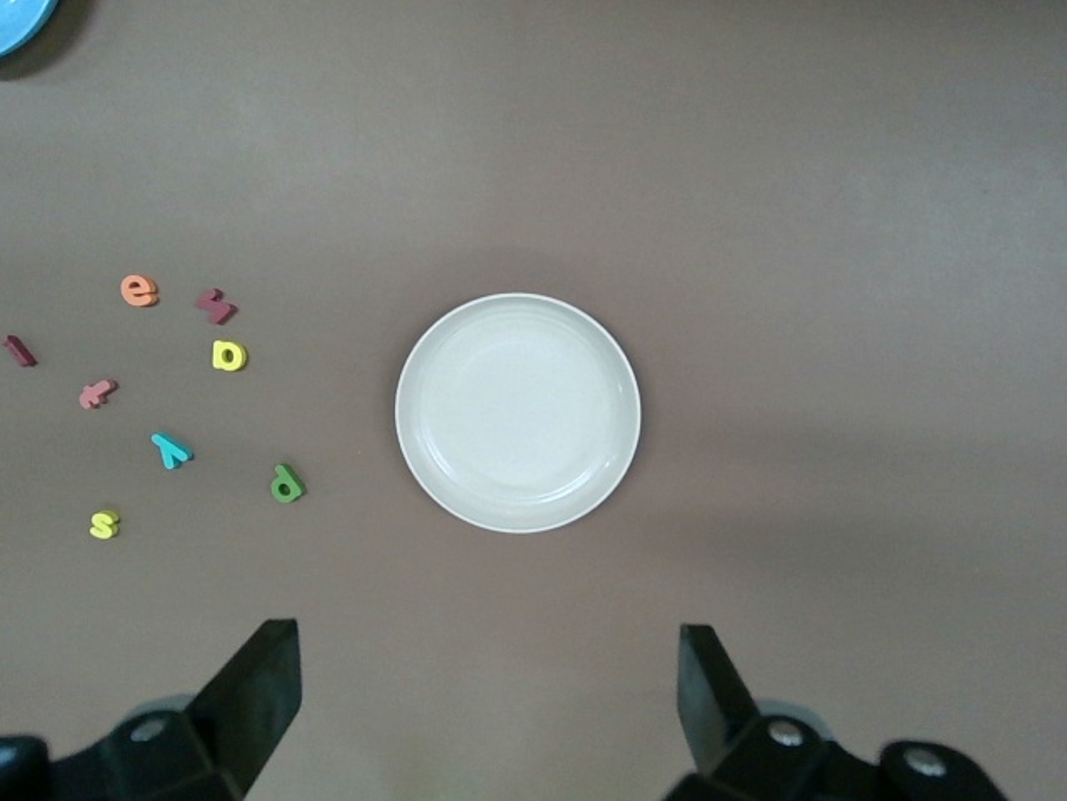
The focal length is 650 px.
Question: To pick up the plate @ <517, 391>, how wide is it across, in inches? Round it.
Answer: 8in

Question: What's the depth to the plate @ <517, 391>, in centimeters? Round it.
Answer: 54cm

